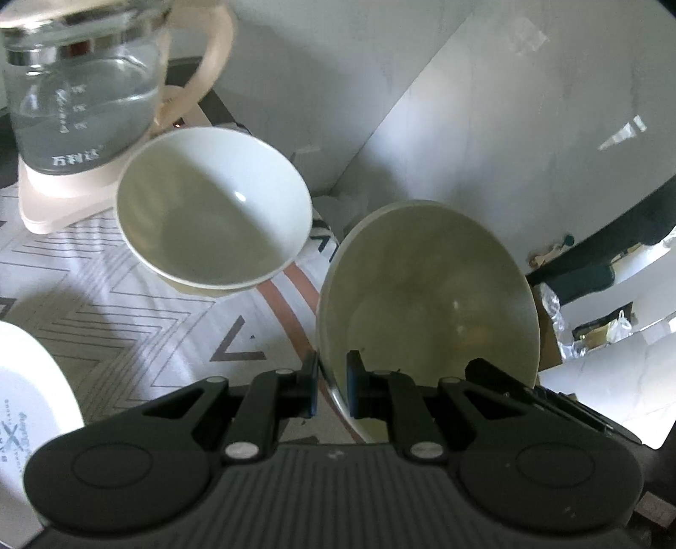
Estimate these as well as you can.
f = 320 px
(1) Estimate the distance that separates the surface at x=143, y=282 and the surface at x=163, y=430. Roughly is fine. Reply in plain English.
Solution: Roughly 21 cm in a straight line.
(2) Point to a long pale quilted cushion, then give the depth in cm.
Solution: No long pale quilted cushion in view, so I can't say.
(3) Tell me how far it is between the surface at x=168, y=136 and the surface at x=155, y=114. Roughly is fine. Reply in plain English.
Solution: Straight line: 5 cm.
